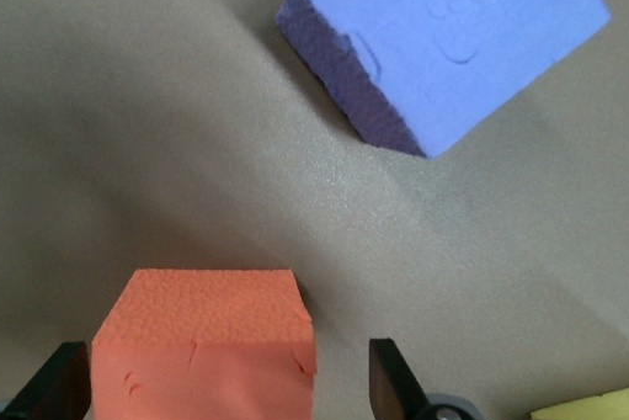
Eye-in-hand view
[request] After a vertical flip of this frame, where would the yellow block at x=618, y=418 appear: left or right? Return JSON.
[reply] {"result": "right"}
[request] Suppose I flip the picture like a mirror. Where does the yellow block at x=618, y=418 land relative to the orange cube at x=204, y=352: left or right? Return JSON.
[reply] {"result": "left"}
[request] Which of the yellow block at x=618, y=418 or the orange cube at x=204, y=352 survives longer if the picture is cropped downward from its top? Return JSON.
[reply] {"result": "the yellow block"}
